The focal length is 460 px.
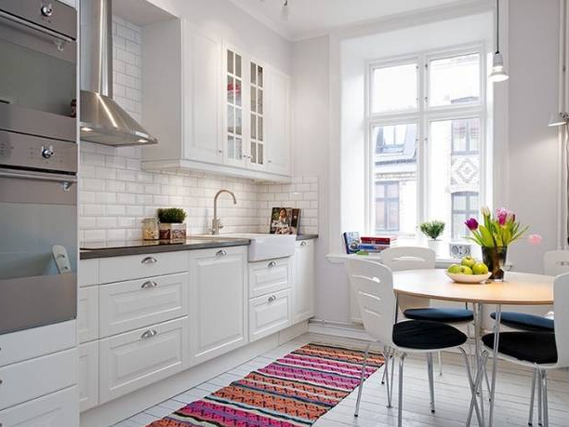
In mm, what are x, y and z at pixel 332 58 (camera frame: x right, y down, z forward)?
(459, -1476, 4364)

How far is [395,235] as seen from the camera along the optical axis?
14.7 ft

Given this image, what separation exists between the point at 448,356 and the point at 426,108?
230 centimetres

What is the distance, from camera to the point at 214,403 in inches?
108

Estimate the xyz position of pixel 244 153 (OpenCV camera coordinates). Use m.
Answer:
(-0.33, -0.49, 3.81)

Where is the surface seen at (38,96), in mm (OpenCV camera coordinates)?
(-927, -442, 1794)

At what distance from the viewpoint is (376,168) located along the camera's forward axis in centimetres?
469

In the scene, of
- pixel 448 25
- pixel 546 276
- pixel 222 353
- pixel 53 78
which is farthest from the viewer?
pixel 448 25

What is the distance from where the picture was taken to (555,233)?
3406 millimetres

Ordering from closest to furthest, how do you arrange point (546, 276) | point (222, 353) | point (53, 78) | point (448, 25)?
point (53, 78), point (546, 276), point (222, 353), point (448, 25)

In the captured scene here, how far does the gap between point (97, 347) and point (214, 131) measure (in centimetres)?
178

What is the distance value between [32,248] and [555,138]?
352 centimetres

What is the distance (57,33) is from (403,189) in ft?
11.1

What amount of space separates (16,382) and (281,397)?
156 centimetres

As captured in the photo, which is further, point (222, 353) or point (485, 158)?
point (485, 158)

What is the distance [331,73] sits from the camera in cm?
435

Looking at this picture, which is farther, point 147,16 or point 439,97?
point 439,97

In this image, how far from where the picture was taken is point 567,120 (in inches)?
131

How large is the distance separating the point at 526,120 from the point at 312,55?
2055 millimetres

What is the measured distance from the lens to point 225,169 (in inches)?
143

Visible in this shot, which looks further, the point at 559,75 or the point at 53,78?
the point at 559,75

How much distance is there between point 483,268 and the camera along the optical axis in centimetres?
240

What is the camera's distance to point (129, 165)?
3244mm
